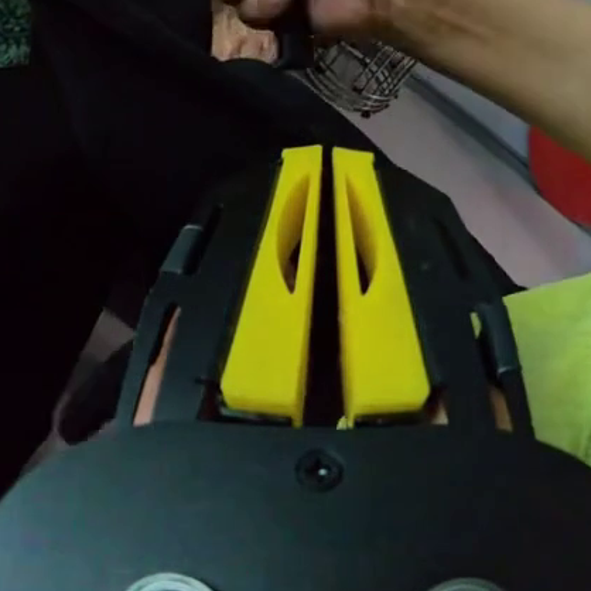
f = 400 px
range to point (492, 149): 1.78 m
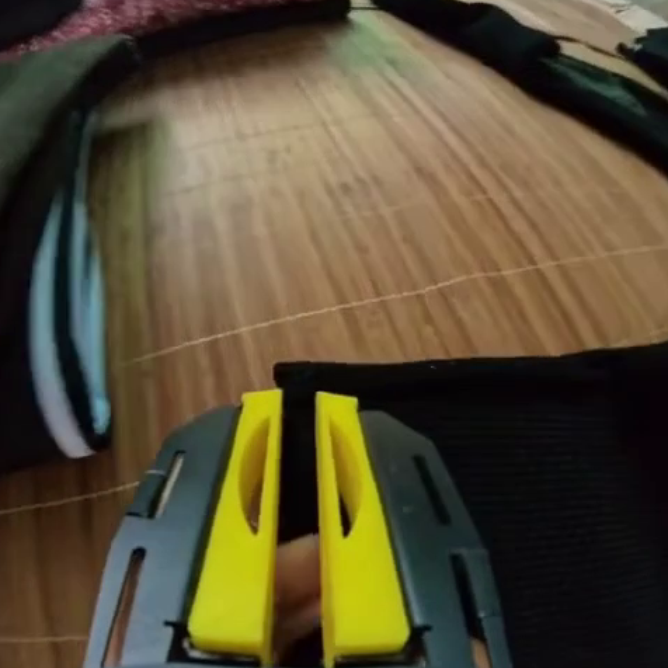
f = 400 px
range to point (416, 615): 0.06 m
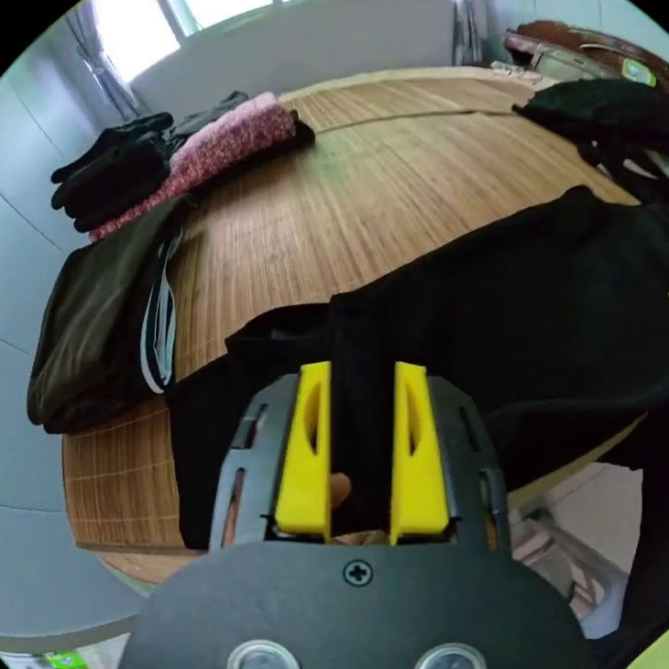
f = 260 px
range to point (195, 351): 0.33 m
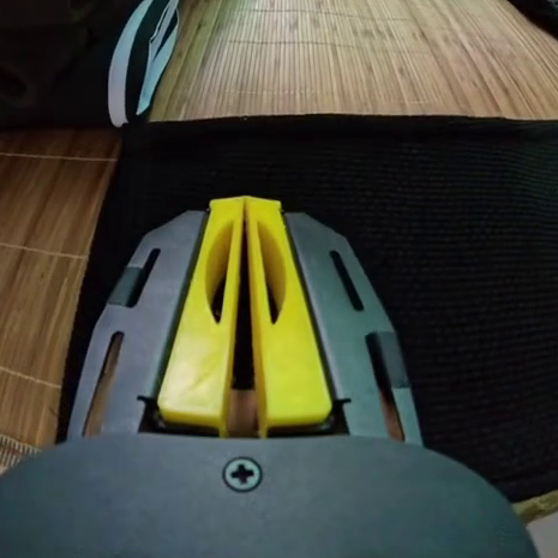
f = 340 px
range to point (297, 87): 0.22 m
